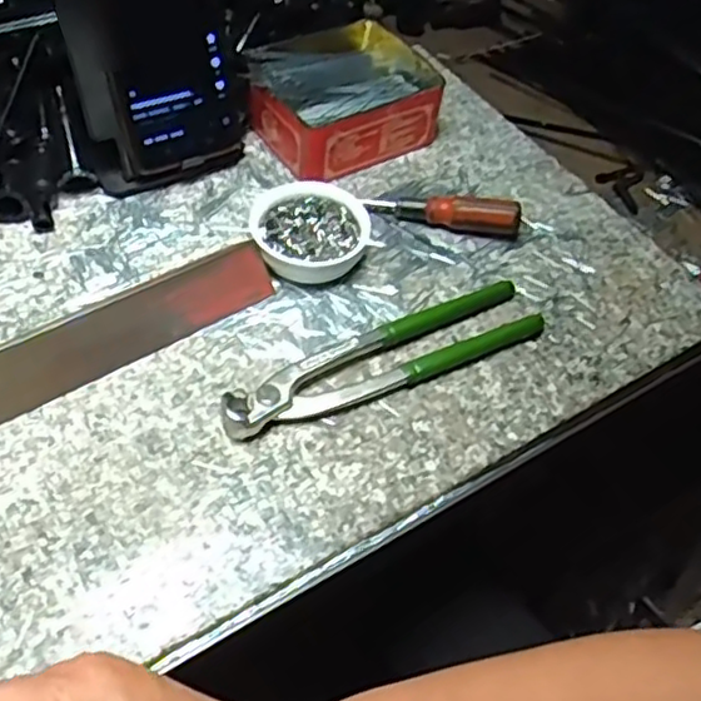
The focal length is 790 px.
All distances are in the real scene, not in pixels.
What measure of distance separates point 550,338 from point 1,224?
0.35 meters

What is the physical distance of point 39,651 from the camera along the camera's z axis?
340mm

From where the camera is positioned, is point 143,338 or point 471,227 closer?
point 143,338

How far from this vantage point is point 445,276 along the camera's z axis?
1.680 ft

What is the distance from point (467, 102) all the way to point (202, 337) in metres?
0.32

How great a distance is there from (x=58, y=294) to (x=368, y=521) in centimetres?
23.1

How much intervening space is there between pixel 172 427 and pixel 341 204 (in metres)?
0.19

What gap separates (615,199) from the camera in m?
0.63

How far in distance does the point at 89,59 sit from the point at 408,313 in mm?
247

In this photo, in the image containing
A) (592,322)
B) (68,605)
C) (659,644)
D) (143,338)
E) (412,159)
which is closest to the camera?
(659,644)

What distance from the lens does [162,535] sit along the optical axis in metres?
0.38

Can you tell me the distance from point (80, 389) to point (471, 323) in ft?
0.76

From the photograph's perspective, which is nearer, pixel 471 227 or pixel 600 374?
pixel 600 374

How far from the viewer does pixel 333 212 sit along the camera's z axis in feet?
1.68

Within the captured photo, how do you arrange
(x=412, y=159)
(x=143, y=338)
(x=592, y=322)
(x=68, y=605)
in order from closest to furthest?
(x=68, y=605)
(x=143, y=338)
(x=592, y=322)
(x=412, y=159)

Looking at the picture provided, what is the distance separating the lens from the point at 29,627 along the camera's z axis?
346 millimetres

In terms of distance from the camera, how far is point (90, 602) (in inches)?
14.02

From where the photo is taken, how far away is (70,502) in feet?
1.27

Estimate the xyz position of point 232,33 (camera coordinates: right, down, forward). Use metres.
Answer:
(-0.087, -0.232, 0.578)

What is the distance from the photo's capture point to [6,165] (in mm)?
516

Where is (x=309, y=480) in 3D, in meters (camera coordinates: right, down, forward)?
(-0.021, 0.067, 0.407)

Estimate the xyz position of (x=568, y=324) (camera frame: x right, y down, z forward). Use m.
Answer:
(0.136, -0.016, 0.496)

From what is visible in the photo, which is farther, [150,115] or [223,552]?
[150,115]
